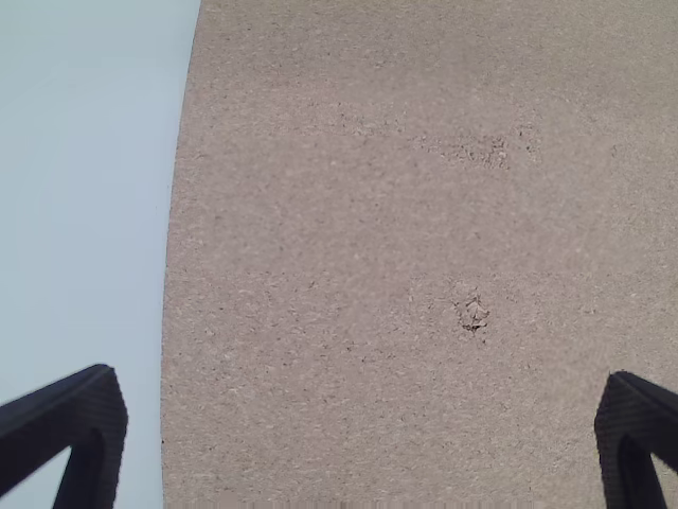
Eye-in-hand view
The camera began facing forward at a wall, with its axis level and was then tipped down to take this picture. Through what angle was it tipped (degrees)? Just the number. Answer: 79
